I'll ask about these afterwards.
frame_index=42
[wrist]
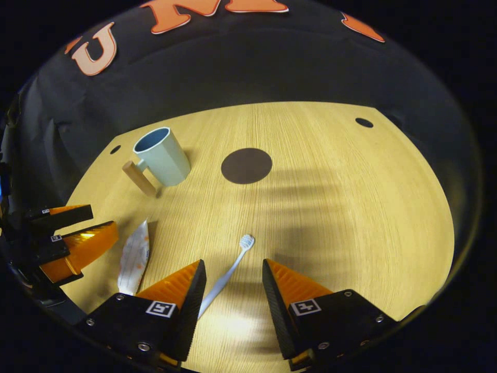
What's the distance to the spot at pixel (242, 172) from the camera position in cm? 28.4 cm
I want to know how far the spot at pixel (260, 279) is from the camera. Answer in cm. 16.9 cm
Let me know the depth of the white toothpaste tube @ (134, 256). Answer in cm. 17.6 cm
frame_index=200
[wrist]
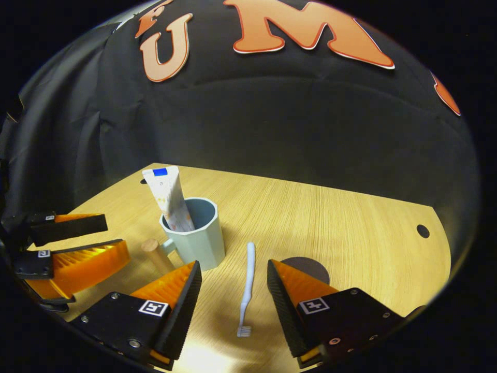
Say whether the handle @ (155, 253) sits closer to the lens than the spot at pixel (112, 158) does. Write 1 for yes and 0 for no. 1
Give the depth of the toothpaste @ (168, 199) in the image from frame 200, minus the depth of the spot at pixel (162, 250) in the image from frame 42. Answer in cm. -6.0 cm
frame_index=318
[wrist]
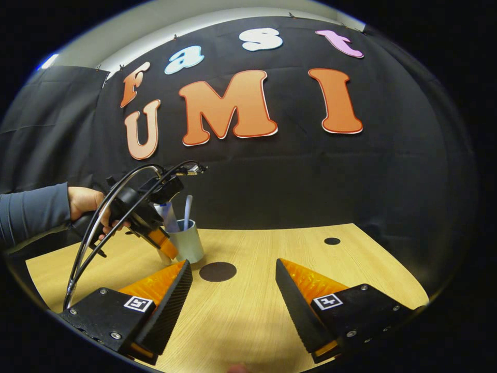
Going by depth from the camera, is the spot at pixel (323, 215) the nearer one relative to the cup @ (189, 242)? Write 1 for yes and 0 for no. 0
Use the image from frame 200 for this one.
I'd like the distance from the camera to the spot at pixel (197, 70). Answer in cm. 32.2 cm
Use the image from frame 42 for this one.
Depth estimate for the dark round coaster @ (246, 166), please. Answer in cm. 29.3 cm
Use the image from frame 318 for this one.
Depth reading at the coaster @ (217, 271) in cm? 35.4 cm
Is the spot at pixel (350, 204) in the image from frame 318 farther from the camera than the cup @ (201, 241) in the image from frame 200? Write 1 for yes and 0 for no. 1
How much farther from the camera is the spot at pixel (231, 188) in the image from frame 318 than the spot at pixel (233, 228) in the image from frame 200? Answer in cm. 30.9 cm
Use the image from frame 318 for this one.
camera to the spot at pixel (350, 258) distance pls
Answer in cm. 32.4 cm
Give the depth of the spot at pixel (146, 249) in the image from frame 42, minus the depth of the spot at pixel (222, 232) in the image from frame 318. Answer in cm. -42.0 cm
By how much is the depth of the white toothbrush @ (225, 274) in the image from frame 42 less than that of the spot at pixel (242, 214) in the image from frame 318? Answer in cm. 44.4 cm
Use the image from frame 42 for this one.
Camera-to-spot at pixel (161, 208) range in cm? 25.8 cm
